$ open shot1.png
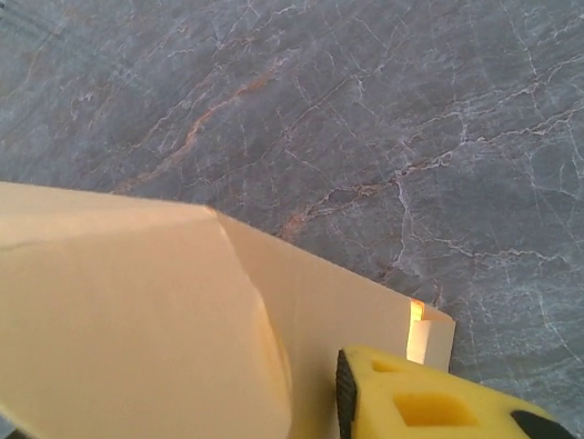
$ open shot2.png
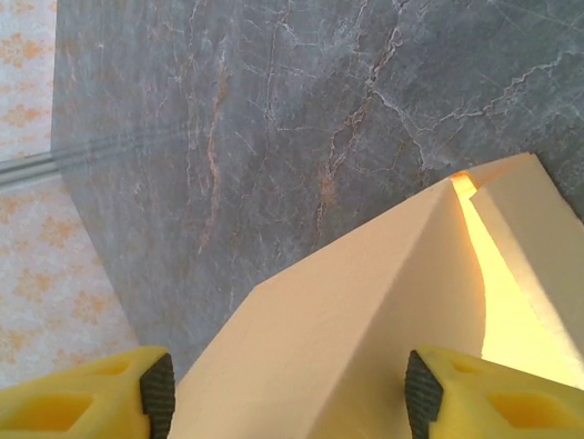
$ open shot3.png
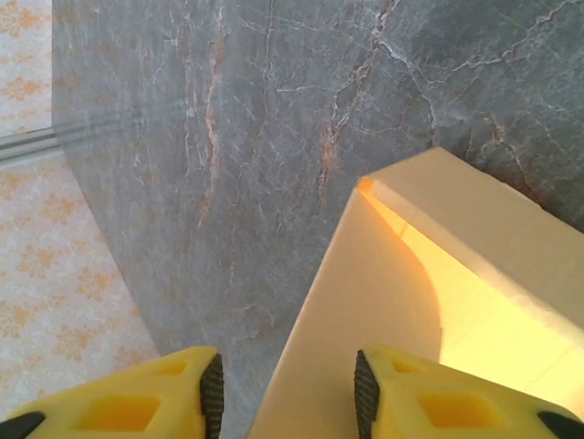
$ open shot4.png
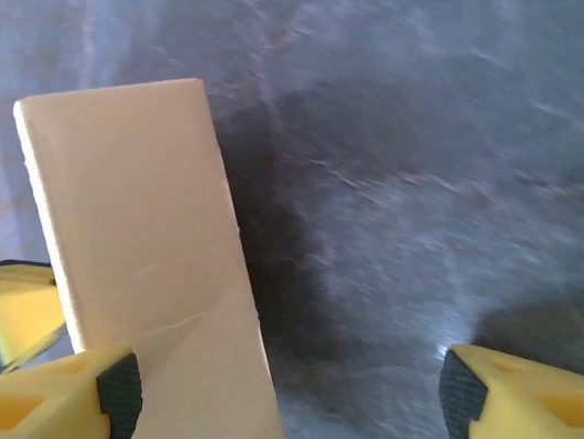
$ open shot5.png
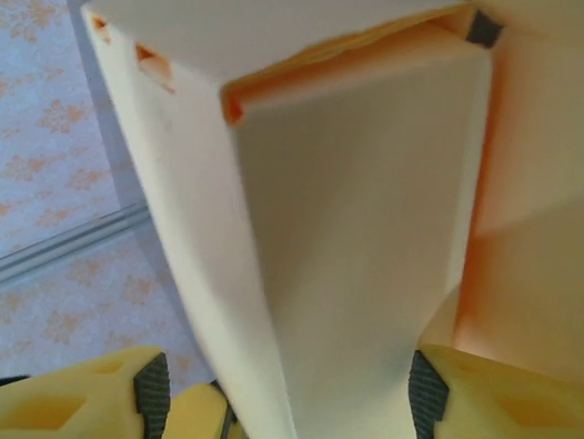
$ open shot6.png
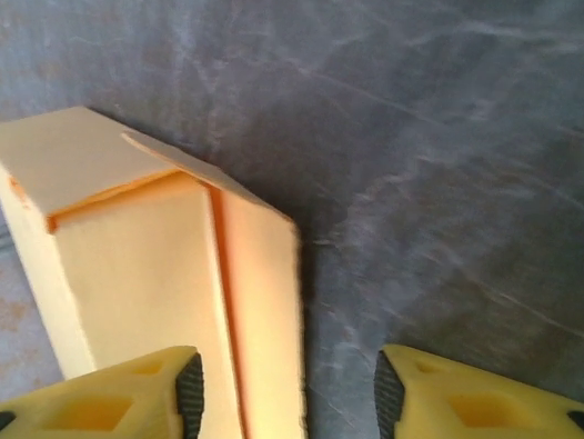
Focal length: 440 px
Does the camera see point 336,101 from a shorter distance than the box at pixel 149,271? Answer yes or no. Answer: Yes.
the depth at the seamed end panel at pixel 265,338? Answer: 126 mm.
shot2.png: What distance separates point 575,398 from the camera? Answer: 68 mm.
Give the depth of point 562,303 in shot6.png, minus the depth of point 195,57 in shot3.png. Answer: -211 mm.
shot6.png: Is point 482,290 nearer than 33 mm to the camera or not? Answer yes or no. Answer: No.
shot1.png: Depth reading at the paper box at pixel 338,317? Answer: 101 mm.
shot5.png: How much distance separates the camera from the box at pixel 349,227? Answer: 68 mm.
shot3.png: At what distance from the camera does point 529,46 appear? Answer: 128 mm.
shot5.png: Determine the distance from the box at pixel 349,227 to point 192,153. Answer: 28 mm.
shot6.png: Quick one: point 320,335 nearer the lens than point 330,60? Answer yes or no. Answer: No.
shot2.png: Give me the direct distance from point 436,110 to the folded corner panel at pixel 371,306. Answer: 96 mm.
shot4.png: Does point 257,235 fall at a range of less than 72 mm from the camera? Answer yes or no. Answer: No.
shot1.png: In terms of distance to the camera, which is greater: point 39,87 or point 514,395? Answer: Point 39,87.
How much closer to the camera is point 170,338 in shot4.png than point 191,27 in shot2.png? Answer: 168 mm.
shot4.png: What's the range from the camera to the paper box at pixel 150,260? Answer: 101 mm.
